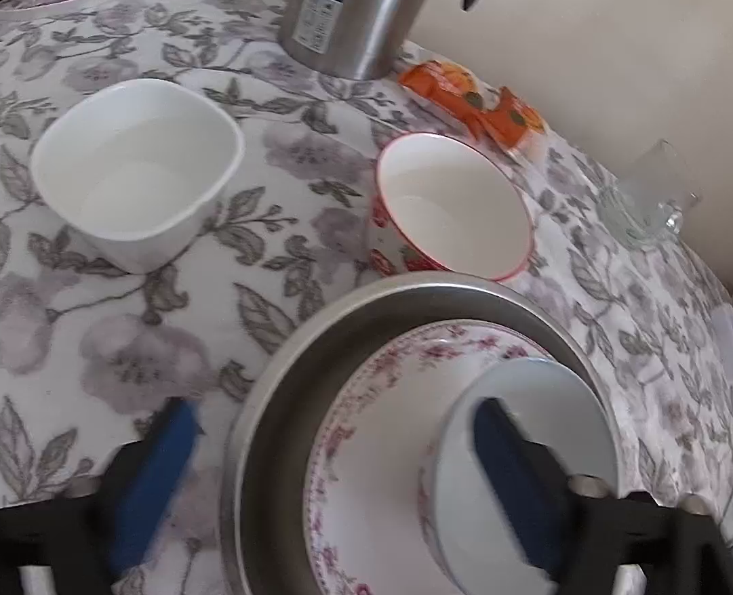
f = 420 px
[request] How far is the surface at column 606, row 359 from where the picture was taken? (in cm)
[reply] Roughly 32.7 cm.
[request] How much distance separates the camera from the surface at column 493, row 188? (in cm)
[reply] Roughly 28.5 cm.
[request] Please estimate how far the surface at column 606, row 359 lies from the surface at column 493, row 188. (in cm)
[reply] Roughly 18.6 cm.
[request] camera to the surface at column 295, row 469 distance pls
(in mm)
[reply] Roughly 155 mm.
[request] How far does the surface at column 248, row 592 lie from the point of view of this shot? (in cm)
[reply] Roughly 12.5 cm.
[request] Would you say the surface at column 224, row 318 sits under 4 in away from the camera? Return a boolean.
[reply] False
